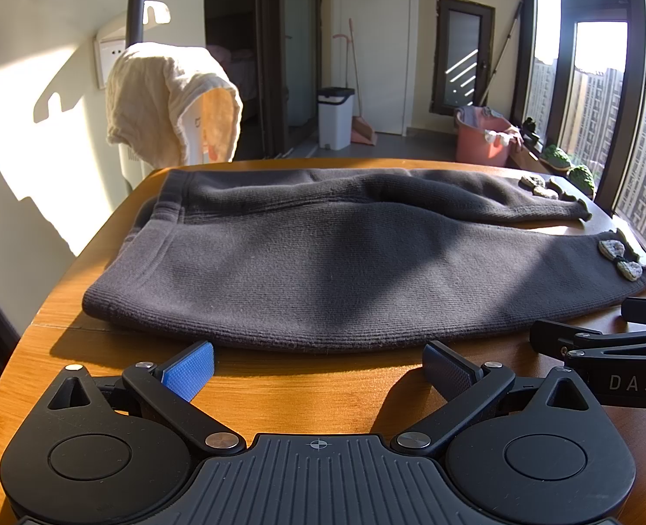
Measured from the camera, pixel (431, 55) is 196.3 centimetres away.
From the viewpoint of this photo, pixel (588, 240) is 22.8 centimetres away.
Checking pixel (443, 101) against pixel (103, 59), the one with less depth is pixel (103, 59).
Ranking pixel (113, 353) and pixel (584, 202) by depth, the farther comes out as pixel (584, 202).
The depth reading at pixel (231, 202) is 23.8 centimetres.
